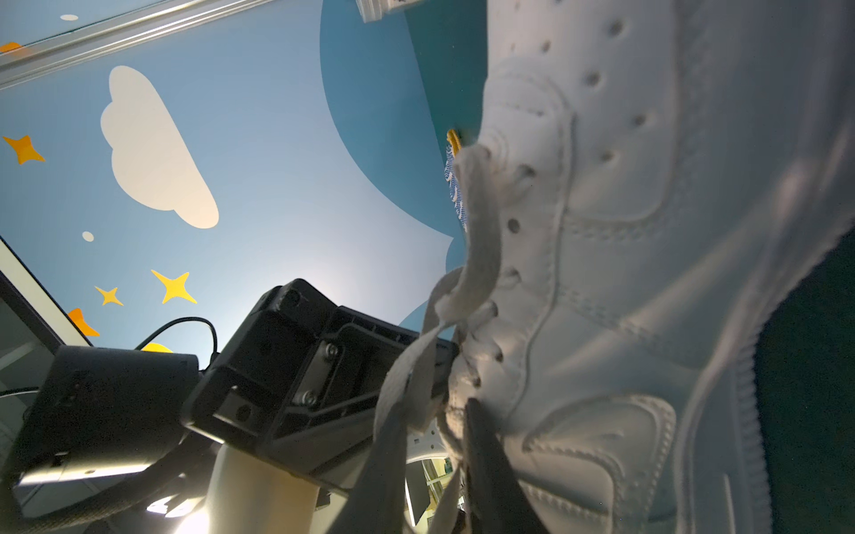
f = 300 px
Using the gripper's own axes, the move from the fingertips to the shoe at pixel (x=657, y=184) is 1.6 inches to the right, 2.8 inches up and 0.4 inches back.
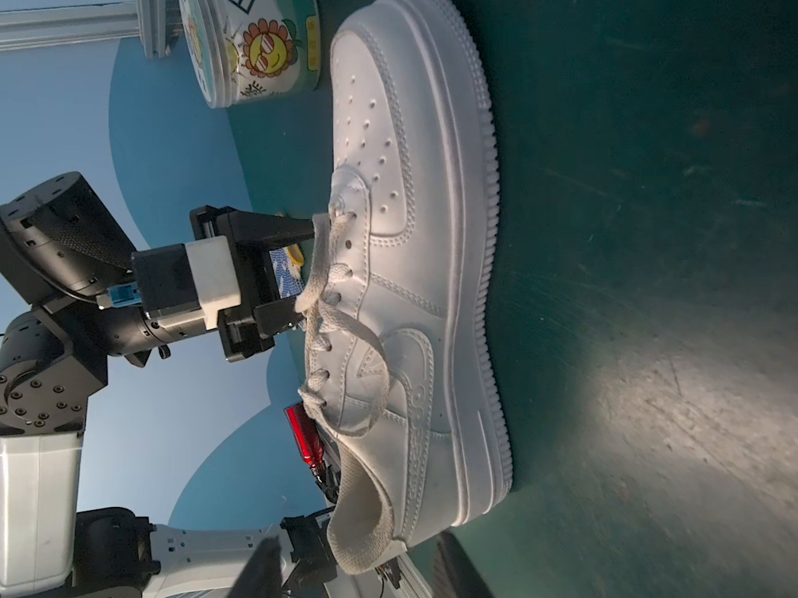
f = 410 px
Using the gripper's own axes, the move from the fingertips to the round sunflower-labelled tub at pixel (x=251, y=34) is 2.5 inches to the left, 5.0 inches up and 10.7 inches forward.
